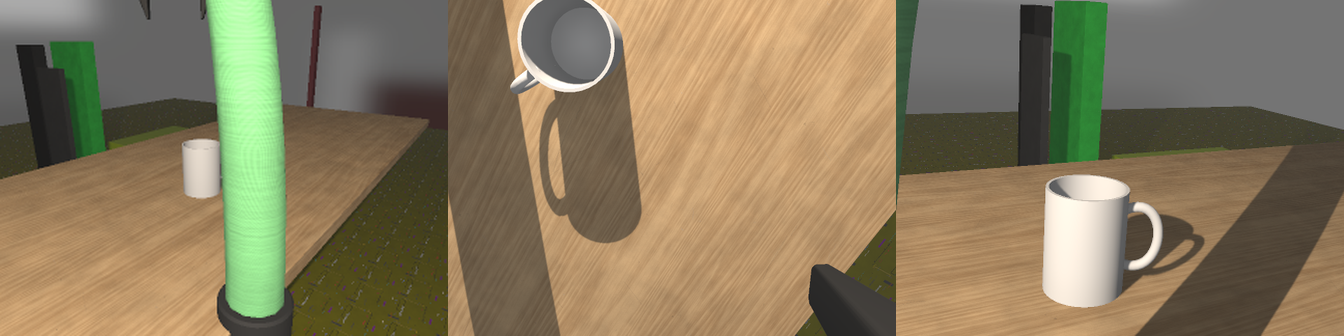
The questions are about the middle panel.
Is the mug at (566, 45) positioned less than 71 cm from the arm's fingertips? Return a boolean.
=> true
